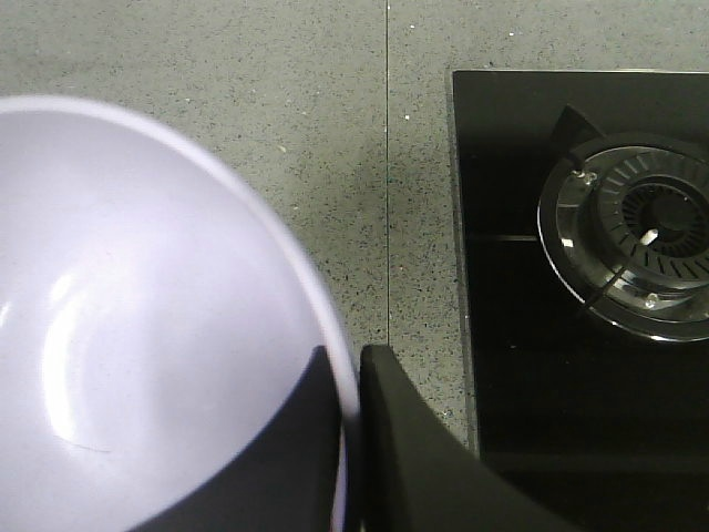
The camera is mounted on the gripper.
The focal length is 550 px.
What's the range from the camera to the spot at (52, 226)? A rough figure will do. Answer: Around 6in.
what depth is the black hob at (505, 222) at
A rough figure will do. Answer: Around 17in.
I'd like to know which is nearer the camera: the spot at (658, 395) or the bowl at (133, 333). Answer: The bowl at (133, 333).
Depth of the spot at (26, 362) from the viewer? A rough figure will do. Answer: Around 6in.
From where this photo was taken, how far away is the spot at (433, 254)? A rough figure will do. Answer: Around 17in.
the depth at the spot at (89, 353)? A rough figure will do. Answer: Around 6in.
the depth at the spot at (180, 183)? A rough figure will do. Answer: Around 6in.
